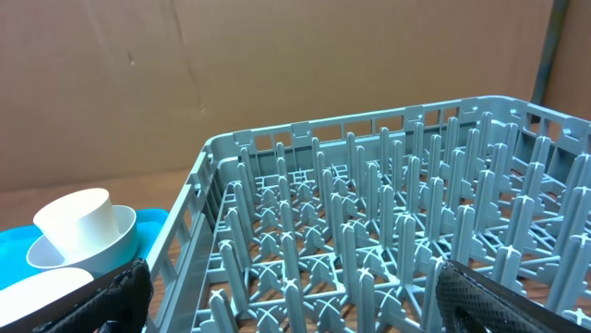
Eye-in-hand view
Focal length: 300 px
Operator: Tapping the cup on its right edge sends it which way, toward the centre or away from the centre of the image?
Robot: away from the centre
Operator: From the camera's view, if the gripper moved a little rightward, would the space between it and the cup get larger or smaller?
Robot: larger
